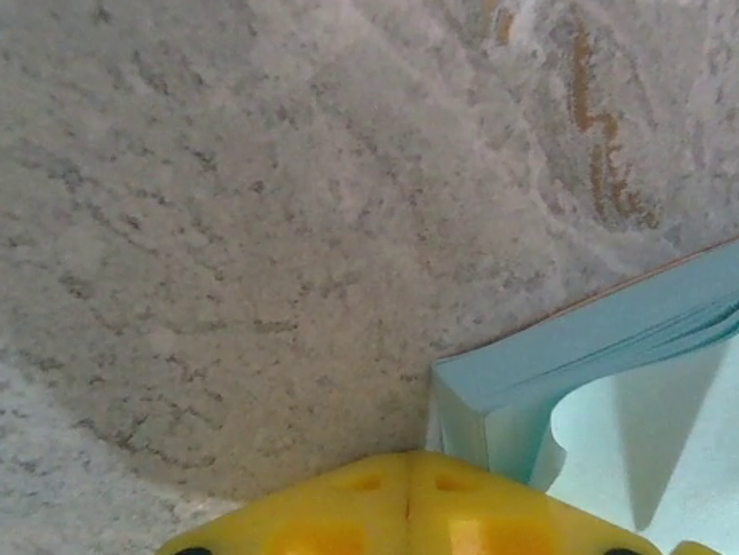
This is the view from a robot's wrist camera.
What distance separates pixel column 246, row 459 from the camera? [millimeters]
Roughly 81 mm from the viewpoint.
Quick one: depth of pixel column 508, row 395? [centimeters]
The camera is 8.0 cm from pixel column 508, row 395.
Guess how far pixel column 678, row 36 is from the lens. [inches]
Roughly 3.0 in.
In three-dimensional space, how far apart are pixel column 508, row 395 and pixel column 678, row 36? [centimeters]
About 5.0 cm, straight-line.
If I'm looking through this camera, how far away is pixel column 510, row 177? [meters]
The camera is 0.076 m from pixel column 510, row 177.
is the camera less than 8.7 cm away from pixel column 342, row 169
Yep.
